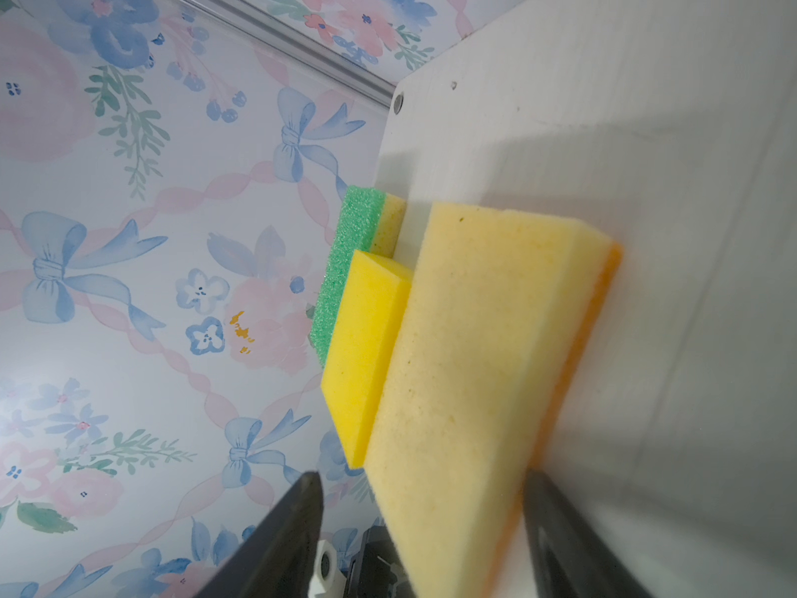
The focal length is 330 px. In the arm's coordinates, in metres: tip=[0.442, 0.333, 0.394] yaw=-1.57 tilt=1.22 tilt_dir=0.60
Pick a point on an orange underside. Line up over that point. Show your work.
Orange underside: pixel (615, 254)
Where the gripper would land: (451, 488)
Error right in the picture ≈ 0.055 m
Error up in the picture ≈ 0.052 m
Picture right, in the arm's axes = (cos(yaw), sin(yaw)) = (cos(-1.57), sin(-1.57)) = (0.001, -1.000)
Picture up, in the arm's axes = (-sin(yaw), cos(yaw)) = (1.000, 0.001)
Move = error right · picture right + error up · picture up = 0.055 · (0.001, -1.000) + 0.052 · (1.000, 0.001) = (0.052, -0.055) m
Target = tip + move = (0.442, 0.333) + (0.052, -0.055) = (0.494, 0.278) m
Distance to move = √(0.052² + (-0.055)²) = 0.076 m
Lined up before the move (within 0.02 m)? 0.076 ≥ 0.02, so no
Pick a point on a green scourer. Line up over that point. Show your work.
Green scourer: pixel (373, 210)
Where the gripper would land: (451, 488)
Error right in the picture ≈ -0.061 m
Error up in the picture ≈ 0.135 m
Picture right, in the arm's axes = (cos(yaw), sin(yaw)) = (cos(-1.57), sin(-1.57)) = (0.001, -1.000)
Picture up, in the arm's axes = (-sin(yaw), cos(yaw)) = (1.000, 0.001)
Move = error right · picture right + error up · picture up = -0.061 · (0.001, -1.000) + 0.135 · (1.000, 0.001) = (0.135, 0.061) m
Target = tip + move = (0.442, 0.333) + (0.135, 0.061) = (0.577, 0.394) m
Distance to move = √(0.135² + 0.061²) = 0.148 m
Lined up before the move (within 0.02 m)? 0.148 ≥ 0.02, so no
